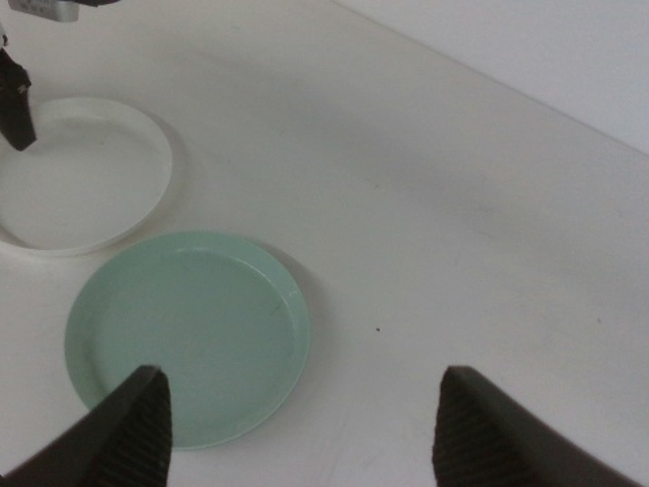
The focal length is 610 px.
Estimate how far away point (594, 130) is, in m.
0.630
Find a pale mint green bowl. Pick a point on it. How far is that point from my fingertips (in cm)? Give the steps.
Where the fingertips would meet: at (303, 411), depth: about 11.9 cm
Pale mint green bowl: at (191, 306), depth: about 49.6 cm
Ahead = object depth - fingertip depth = 49.6 - 11.9 = 37.7 cm
Right of the fingertips: about -6.8 cm
Down from the fingertips: about 1.6 cm
Distance = sqrt(ahead^2 + right^2 + down^2) = sqrt(37.7^2 + (-6.8)^2 + 1.6^2) = 38.3 cm
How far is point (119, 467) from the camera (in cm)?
8.4
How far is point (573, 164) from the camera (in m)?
0.601
